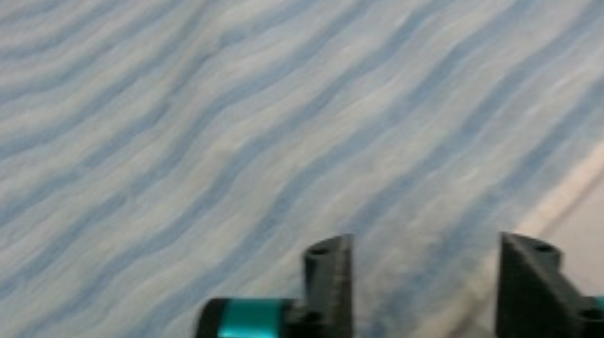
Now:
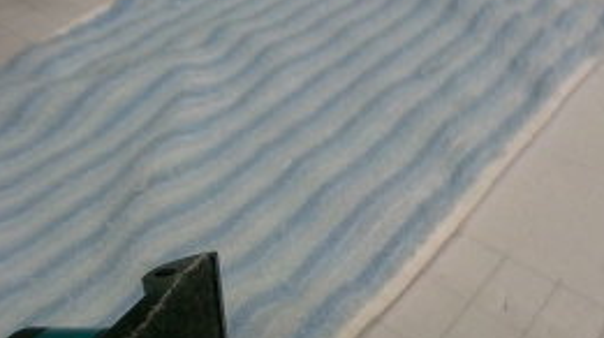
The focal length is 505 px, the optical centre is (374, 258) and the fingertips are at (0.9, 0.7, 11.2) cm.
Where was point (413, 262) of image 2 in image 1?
[585, 166]
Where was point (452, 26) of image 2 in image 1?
out of view
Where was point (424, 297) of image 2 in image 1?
[601, 217]
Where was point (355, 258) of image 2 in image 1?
[501, 155]
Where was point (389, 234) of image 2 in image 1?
[552, 124]
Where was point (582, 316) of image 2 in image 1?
out of view
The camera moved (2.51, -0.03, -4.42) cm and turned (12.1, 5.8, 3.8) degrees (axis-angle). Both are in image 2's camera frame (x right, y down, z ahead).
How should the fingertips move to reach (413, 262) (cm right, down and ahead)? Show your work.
In image 1: (585, 166)
Lens distortion: small
Without the rotation = (585, 166) rotated by (-12.1, -5.8, -3.8) degrees = (521, 264)
Shift in x = 521 - 413 = 108 px
Pixels from centre = 521 - 374 = 147 px
Depth = (focal length × move right - pixels from centre × move ahead) / shift = (505 × 2.51 - 147 × (-4.42)) / 108 = (1267.55 - (-649.74)) / 108 = 1917.29 / 108 = 17.8 cm
Right of the camera = (x - centre x) × depth / focal length = (413 - 374) × 17.8 / 505 = 1.4 cm
Down from the camera = (y - centre y) × depth / focal length = (262 - 258) × 17.8 / 505 = 0.1 cm
From the fingertips = (right, down, depth) - fingertips = (1.4, 0.1, 17.8) - (0.9, 0.7, 11.2) = (0.5, -0.6, 6.6) cm
Would closing now pinch that exact spot? no
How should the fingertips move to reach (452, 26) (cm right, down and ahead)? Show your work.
In image 1: out of view, so can't triangulate
Depth by eye ≈ 27.8 cm
Right of the camera = (x - centre x) × depth / focal length = (452 - 374) × 27.8 / 505 = 4.3 cm
Down from the camera = (y - centre y) × depth / focal length = (26 - 258) × 27.8 / 505 = -12.8 cm
From the fingertips = (right, down, depth) - fingertips = (4.3, -12.8, 27.8) - (0.9, 0.7, 11.2) = (3.4, -13.5, 16.6) cm
Would closing now pinch that exact spot? no
